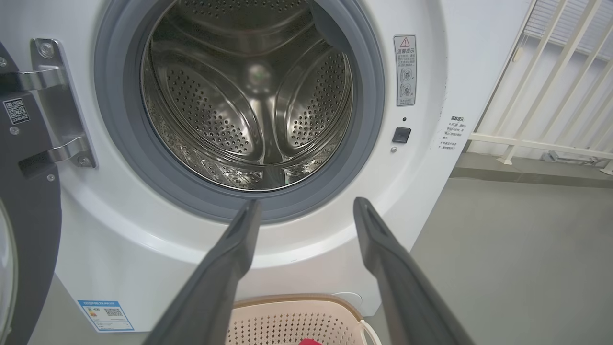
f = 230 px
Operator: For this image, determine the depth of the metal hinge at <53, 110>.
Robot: 21.8 cm
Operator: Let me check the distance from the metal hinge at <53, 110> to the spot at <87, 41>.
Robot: 7.7 cm
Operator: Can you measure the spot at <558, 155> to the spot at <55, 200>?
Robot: 219.2 cm
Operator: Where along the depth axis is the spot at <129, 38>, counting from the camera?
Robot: 20.8 cm
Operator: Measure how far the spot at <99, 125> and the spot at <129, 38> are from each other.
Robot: 10.4 cm
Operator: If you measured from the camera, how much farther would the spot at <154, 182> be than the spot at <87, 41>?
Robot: 8.5 cm
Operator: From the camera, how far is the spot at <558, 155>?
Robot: 139.5 cm
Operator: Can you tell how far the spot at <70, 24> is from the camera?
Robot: 19.8 cm
